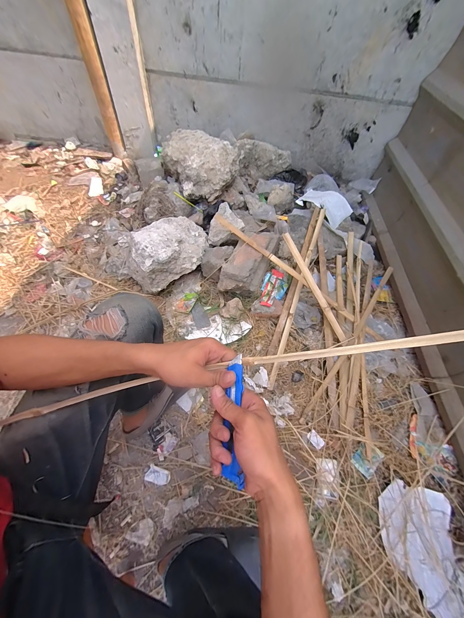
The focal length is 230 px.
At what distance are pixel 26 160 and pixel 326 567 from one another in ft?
7.047

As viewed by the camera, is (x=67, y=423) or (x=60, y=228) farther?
(x=60, y=228)

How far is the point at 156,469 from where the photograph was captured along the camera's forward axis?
2.281ft

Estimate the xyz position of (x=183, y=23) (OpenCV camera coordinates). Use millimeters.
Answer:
(-205, -1215, 995)

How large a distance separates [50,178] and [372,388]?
5.980 feet

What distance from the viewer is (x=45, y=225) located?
1084mm

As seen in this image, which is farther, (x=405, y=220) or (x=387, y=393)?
(x=405, y=220)

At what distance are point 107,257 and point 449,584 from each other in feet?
4.908

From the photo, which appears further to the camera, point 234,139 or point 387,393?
point 234,139

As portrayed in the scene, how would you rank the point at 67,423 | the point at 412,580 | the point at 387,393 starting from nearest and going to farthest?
the point at 67,423, the point at 412,580, the point at 387,393

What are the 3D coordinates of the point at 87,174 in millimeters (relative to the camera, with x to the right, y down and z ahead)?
(-796, -742, 1289)

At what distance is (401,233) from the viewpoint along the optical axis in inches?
42.27

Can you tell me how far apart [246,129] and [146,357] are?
1405 mm

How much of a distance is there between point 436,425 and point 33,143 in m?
2.379

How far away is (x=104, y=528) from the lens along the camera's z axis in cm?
61.5

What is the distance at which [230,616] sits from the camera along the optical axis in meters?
0.313

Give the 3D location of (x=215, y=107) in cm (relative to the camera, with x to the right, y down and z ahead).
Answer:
(-8.5, -105.2, 121.9)

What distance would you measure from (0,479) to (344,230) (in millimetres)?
1450

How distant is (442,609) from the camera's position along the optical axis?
55.5cm

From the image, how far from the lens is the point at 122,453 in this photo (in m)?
0.716

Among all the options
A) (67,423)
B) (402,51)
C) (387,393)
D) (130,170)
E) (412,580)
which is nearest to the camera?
(67,423)

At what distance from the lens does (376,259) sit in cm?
117.9

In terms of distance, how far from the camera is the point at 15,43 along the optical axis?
1033 mm
